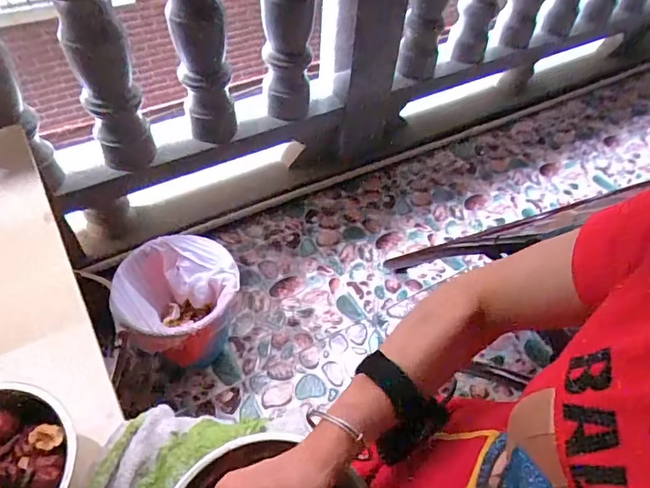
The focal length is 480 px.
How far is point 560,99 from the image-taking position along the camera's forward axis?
1.769 meters

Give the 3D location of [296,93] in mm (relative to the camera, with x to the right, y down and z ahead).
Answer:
(-68, -356, 1126)

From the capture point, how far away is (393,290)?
1115 millimetres

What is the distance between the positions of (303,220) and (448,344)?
2.921 ft

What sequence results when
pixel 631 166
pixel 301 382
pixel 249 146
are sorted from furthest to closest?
pixel 631 166 → pixel 249 146 → pixel 301 382

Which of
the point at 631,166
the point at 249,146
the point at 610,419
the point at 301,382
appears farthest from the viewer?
the point at 631,166

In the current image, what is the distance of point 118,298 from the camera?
809 millimetres

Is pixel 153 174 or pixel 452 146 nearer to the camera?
pixel 153 174

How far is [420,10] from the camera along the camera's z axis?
4.109 ft

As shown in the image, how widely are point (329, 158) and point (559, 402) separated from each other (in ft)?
3.862

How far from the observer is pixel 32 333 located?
110.7cm

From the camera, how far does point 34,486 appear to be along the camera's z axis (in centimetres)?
40.3

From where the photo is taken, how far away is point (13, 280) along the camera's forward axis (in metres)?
1.028

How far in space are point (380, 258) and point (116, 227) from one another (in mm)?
631

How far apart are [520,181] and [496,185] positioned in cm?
7.1

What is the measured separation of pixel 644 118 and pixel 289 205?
1372mm

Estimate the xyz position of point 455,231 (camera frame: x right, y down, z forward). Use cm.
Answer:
(34.3, -3.3, 125.6)

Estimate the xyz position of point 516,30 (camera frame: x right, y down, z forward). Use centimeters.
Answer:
(60.1, -67.3, 150.0)

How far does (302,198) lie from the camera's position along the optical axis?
4.236 feet

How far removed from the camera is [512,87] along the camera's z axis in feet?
5.482

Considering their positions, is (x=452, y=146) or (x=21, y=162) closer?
(x=21, y=162)

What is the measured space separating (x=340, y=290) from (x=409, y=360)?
715 mm
